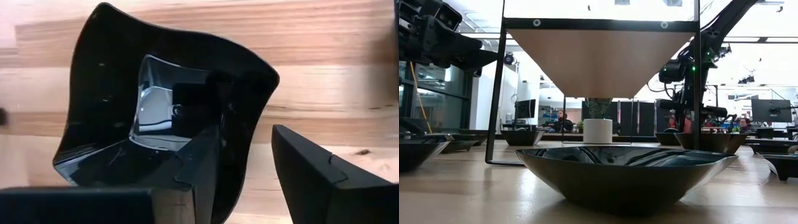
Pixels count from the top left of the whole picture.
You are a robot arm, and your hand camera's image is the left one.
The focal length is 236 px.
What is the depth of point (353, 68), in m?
0.121
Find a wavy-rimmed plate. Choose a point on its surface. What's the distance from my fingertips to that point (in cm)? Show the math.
Where the fingertips would meet: at (246, 133), depth ≈ 10.9 cm
Wavy-rimmed plate: at (127, 100), depth ≈ 13.6 cm
Forward = object depth − fingertip depth = 13.6 − 10.9 = 2.7 cm
Right of the fingertips ≈ -6.6 cm
Down from the fingertips ≈ -1.4 cm
Total distance = √(forward² + right² + down²) = √(2.7² + (-6.6)² + (-1.4)²) = 7.3 cm
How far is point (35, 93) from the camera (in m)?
0.150
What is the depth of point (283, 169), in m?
0.089
